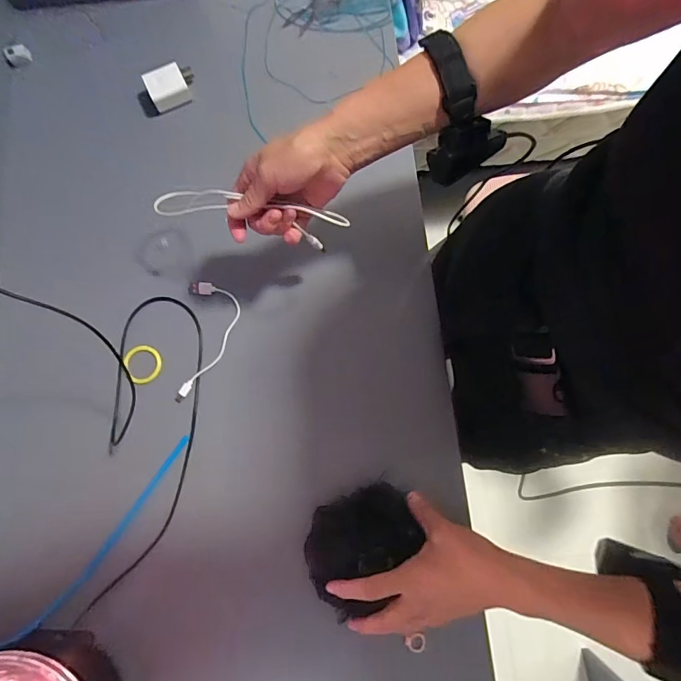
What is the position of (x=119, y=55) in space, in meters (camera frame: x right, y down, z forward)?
(-0.306, -0.395, 0.584)

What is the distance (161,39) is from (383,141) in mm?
429

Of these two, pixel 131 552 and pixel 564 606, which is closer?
pixel 564 606

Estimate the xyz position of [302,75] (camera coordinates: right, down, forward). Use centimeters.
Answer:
(-5.0, -34.5, 54.6)

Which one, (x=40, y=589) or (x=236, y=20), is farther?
(x=236, y=20)

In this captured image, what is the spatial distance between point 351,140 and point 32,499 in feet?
1.561

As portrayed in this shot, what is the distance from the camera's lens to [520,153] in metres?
1.013

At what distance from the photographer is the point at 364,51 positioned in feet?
1.846

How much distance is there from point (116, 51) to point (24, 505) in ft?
1.930

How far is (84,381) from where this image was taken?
0.484 meters

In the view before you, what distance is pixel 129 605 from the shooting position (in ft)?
1.389

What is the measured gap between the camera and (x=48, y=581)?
0.420 meters

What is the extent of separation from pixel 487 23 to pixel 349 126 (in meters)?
0.132

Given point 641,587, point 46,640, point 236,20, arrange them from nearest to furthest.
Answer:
point 641,587 < point 46,640 < point 236,20

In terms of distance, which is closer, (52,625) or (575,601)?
(575,601)

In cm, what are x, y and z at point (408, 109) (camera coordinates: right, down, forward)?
(5.5, -18.8, 34.0)

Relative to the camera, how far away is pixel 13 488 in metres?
0.436

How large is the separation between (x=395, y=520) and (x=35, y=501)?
372 millimetres

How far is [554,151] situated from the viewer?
1.009 metres

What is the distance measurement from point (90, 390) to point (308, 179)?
35.0 centimetres

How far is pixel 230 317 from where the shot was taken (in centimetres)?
49.4

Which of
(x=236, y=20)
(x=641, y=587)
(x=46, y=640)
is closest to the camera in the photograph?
(x=641, y=587)

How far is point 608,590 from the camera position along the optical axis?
0.311 meters
